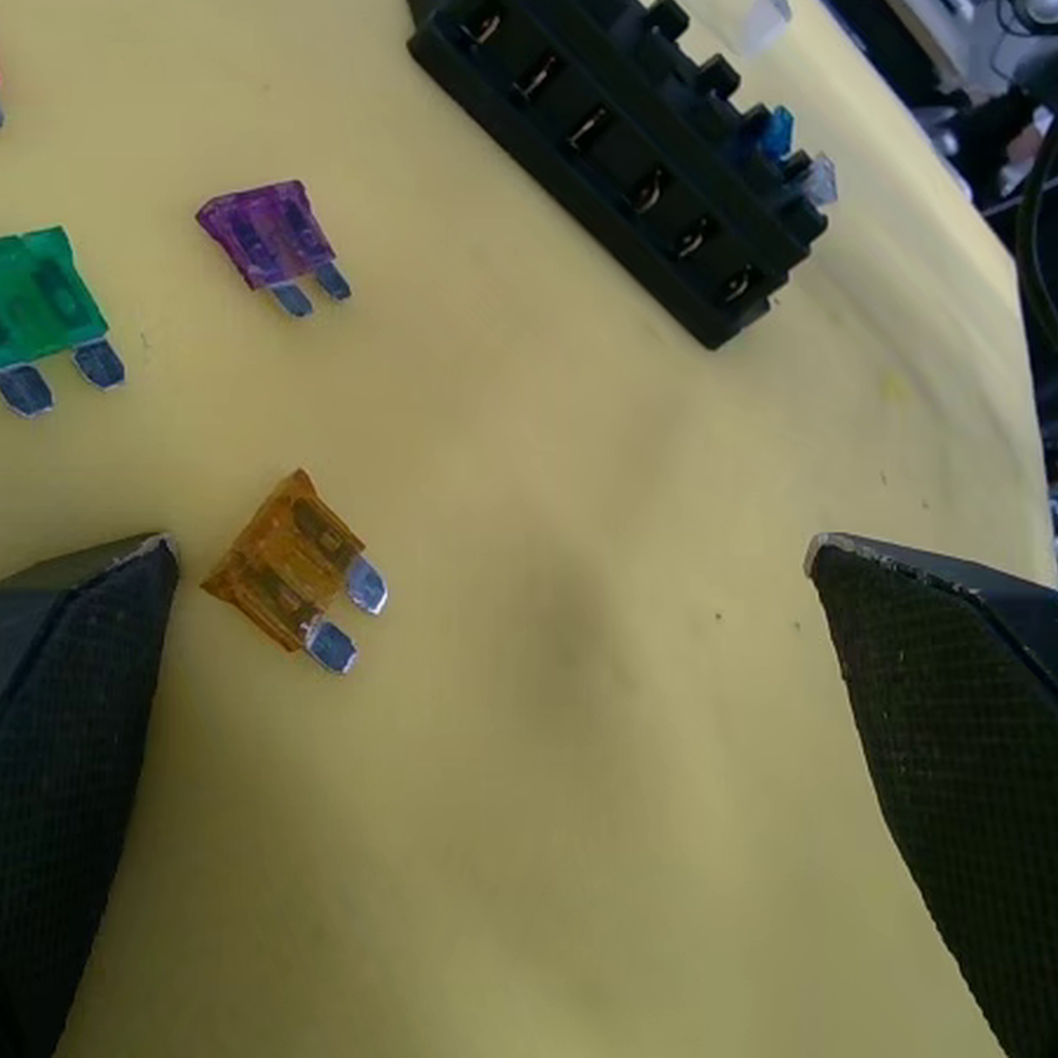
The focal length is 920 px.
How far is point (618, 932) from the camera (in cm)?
10.9
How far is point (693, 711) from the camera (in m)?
0.136
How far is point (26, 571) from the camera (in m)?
0.086
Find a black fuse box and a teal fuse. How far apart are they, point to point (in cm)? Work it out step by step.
Black fuse box: at (615, 130), depth ≈ 19.4 cm
Teal fuse: at (780, 130), depth ≈ 20.3 cm
Offset across the image ≈ 3.9 cm
Depth offset = 20.3 − 19.4 = 0.9 cm
Straight-line distance = √(offset across the image² + depth offset²) = √(3.9² + 0.9²) = 4.0 cm
